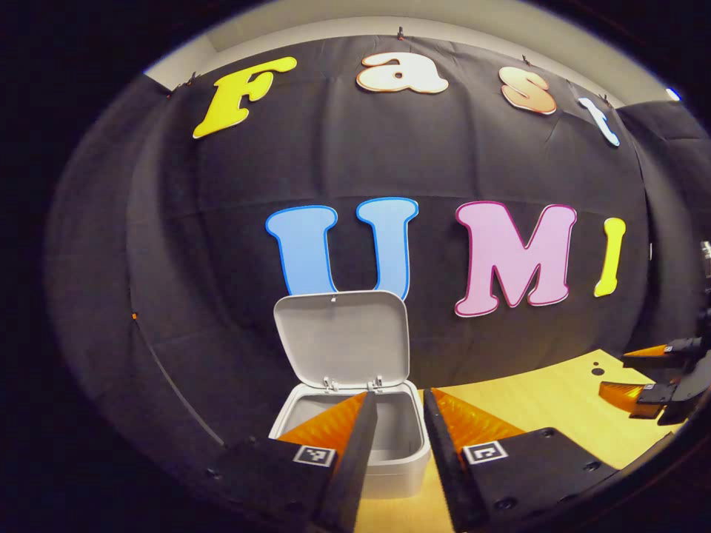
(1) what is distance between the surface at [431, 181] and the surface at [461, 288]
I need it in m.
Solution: Around 0.284 m, point to point.
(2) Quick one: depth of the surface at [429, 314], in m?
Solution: Around 0.534 m.
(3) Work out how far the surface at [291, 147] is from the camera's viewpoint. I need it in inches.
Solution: 18.7 in.
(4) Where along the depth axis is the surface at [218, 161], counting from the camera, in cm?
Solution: Estimated at 49.5 cm.
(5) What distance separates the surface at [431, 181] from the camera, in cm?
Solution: I'd estimate 46.2 cm.
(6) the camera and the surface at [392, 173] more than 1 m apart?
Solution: nope
